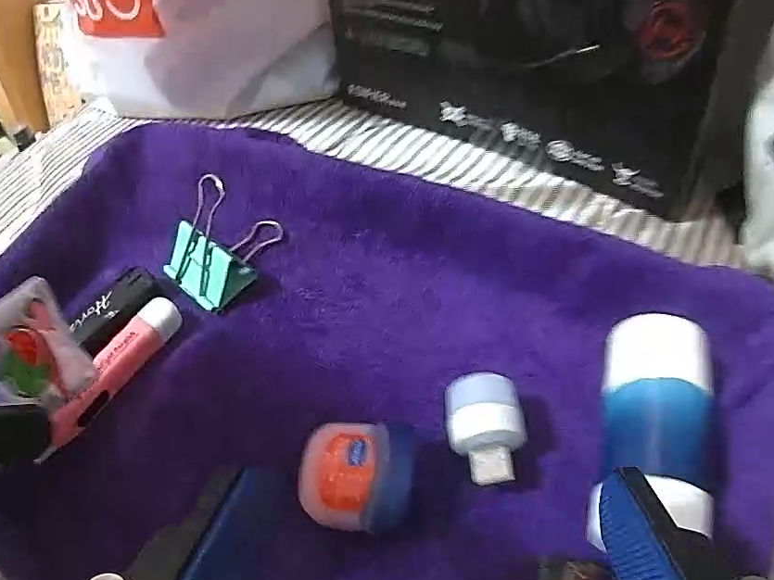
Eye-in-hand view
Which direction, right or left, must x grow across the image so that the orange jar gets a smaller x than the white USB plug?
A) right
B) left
A) right
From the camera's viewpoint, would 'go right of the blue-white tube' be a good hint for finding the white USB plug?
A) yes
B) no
B) no
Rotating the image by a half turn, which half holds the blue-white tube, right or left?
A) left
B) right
A) left
